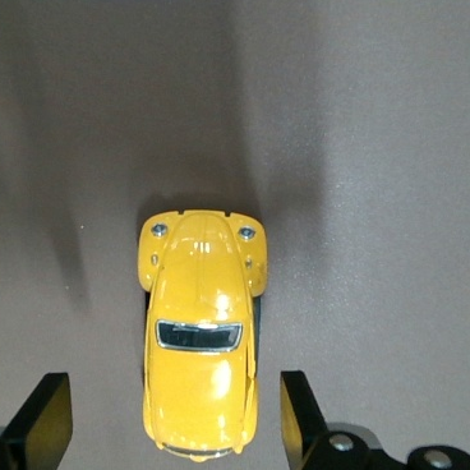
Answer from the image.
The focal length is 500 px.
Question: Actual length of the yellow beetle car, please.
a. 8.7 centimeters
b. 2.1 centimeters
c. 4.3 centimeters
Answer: a. 8.7 centimeters

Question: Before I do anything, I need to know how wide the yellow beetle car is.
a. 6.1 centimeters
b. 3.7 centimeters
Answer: b. 3.7 centimeters

